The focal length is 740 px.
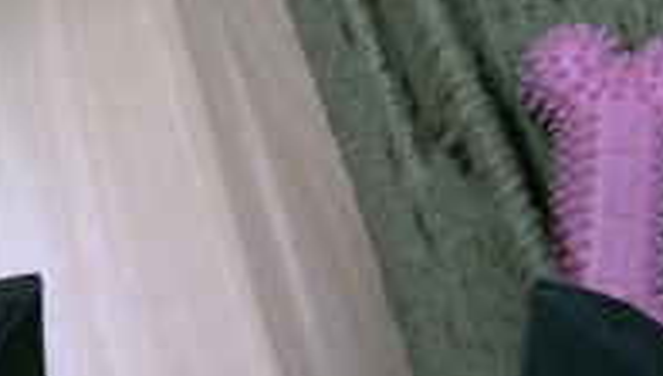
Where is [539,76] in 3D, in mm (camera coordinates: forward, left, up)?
(251, -64, 34)

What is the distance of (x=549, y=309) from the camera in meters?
0.098

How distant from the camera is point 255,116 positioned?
0.279 m

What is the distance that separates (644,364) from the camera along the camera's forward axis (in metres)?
0.082

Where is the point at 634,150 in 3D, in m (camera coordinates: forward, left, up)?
(0.237, -0.088, 0.010)

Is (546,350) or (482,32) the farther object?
(482,32)

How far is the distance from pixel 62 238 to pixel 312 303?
9.5 cm

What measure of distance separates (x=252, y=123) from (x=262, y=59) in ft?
0.089

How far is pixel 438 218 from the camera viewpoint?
0.643 feet

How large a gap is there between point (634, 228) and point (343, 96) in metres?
0.094

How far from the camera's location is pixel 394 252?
23.4 centimetres

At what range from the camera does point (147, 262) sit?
257 mm

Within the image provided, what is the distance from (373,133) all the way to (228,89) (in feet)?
0.261

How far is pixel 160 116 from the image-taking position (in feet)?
0.915

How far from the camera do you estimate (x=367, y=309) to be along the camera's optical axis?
0.252 meters

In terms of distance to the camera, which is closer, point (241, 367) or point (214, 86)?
point (241, 367)

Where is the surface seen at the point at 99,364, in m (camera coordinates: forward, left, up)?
(0.243, 0.080, -0.061)

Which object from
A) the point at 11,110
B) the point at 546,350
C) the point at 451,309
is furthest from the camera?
the point at 11,110

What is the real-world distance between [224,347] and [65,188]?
87mm

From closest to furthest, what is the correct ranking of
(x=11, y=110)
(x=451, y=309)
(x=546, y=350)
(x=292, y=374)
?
1. (x=546, y=350)
2. (x=451, y=309)
3. (x=292, y=374)
4. (x=11, y=110)

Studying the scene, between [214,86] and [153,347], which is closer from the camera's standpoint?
[153,347]

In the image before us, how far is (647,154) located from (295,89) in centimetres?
11.9

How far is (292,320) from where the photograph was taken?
0.821 ft
